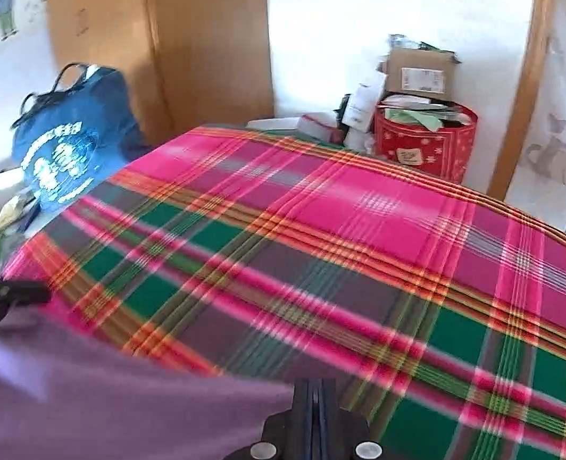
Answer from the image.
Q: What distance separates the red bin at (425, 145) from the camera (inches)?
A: 32.5in
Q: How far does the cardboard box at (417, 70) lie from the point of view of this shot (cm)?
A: 83.7cm
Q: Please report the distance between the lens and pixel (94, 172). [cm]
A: 61.5cm
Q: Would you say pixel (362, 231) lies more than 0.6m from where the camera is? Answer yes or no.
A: No
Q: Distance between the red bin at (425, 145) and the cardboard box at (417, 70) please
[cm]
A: 24.7cm
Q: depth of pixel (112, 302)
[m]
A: 0.225m
